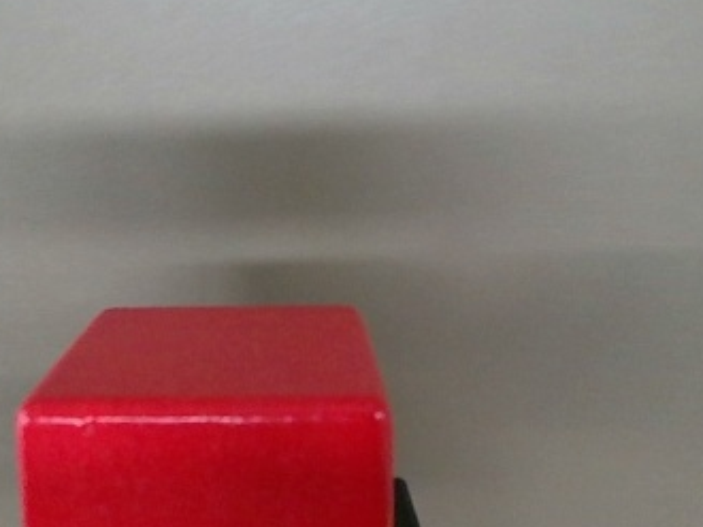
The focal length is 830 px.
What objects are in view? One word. Block
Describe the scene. A glossy red block sits at the lower left, cut off by the bottom edge of the photo. Behind it is a plain grey surface with soft, blurry shadows. A small dark object just peeks out beside the block at the bottom.
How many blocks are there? Just one.
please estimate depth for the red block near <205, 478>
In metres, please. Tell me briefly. That's 0.109 meters.
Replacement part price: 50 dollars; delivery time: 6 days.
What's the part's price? The replacement part costs 50 dollars.
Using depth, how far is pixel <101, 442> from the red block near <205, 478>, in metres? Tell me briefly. ~0.014 meters
